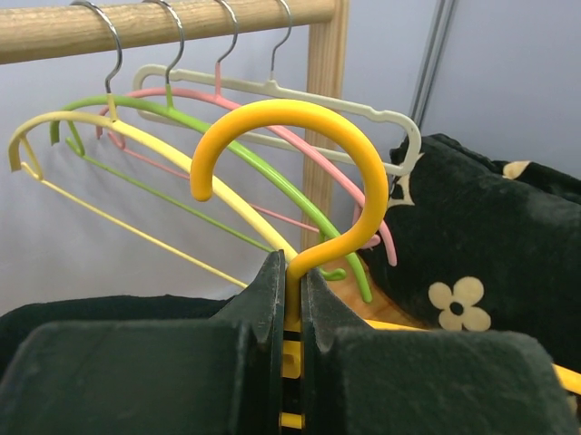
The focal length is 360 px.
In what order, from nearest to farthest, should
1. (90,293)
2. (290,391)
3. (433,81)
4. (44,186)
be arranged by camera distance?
(290,391) → (44,186) → (90,293) → (433,81)

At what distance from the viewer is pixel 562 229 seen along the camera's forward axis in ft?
1.686

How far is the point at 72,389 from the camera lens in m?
0.030

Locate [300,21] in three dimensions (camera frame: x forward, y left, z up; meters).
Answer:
(0.362, -0.005, 0.206)

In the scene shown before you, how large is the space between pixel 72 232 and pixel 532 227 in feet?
2.264

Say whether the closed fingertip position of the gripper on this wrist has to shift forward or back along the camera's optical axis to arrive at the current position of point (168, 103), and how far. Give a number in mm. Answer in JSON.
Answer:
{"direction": "forward", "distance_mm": 145}

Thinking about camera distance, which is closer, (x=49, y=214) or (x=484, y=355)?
(x=484, y=355)

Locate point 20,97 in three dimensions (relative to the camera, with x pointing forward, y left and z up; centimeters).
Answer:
(40.7, 32.0, 14.3)

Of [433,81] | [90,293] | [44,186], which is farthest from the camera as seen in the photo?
[433,81]

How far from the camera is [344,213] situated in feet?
2.969

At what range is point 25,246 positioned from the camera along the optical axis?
49.2cm

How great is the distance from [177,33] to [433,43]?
2.131ft

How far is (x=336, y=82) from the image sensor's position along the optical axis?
435mm

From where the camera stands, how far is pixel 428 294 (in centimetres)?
62.1

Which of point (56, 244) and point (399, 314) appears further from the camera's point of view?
point (399, 314)

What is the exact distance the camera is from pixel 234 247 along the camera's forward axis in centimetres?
73.6

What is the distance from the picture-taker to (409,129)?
370mm

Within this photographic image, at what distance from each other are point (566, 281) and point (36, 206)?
72.9 cm

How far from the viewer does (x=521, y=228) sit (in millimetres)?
537

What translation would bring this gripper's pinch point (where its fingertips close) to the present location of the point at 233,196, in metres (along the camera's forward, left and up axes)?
(0.101, 0.043, 0.036)

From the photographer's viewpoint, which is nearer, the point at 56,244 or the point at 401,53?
the point at 56,244

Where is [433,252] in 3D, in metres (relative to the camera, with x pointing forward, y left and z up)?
(0.605, -0.235, -0.054)

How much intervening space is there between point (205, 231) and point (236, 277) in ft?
0.533

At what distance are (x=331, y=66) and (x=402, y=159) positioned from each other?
348 millimetres

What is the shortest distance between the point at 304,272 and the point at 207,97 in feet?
0.884

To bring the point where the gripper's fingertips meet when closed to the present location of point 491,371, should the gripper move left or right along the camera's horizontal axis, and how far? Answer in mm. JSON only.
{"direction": "right", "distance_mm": 18}

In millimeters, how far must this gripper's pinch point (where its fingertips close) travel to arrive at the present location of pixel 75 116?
251
